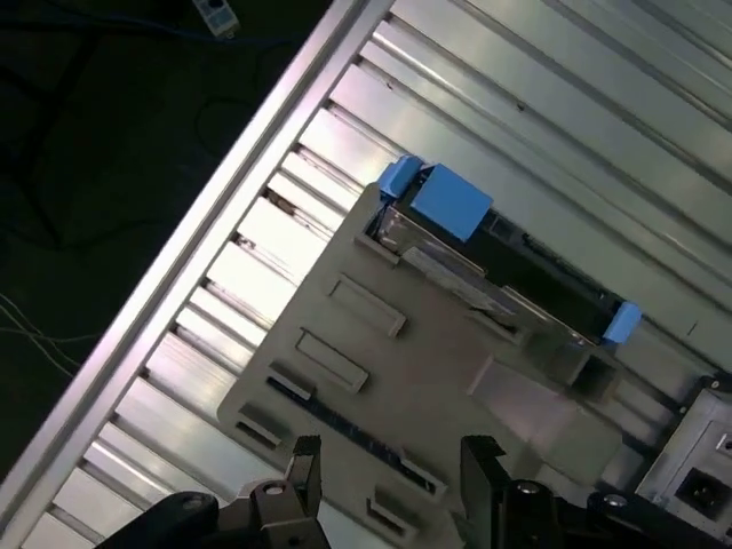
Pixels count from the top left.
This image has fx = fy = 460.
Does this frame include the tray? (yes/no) yes
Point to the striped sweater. not visible
